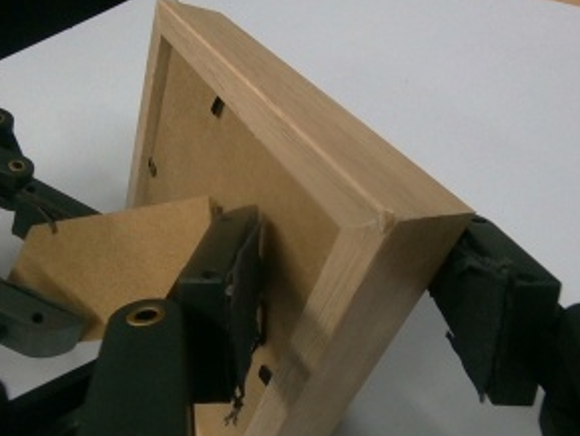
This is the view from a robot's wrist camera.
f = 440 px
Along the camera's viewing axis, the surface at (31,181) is 0.152 metres out.
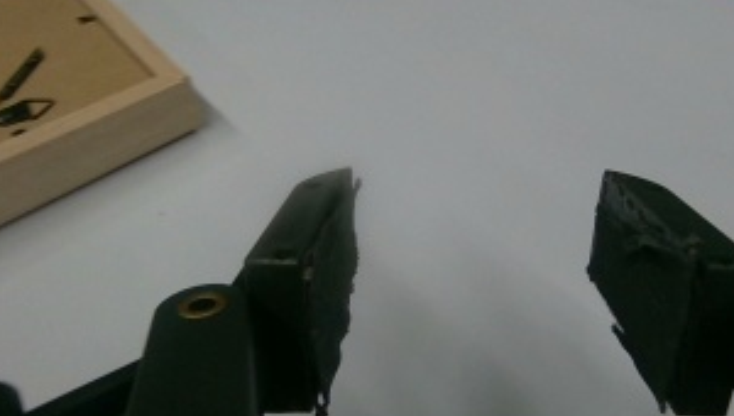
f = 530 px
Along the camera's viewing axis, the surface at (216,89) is 0.256 metres out.
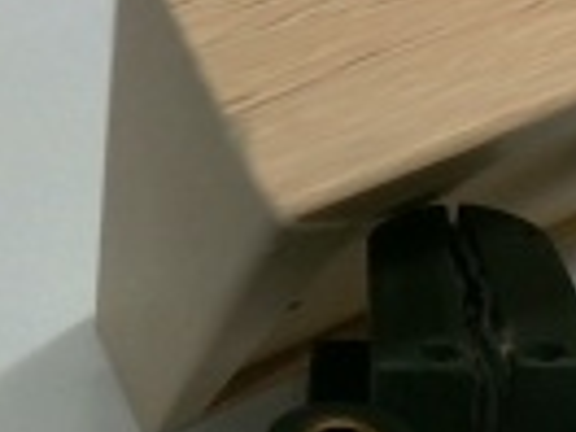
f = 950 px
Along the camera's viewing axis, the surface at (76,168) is 0.213 metres out.
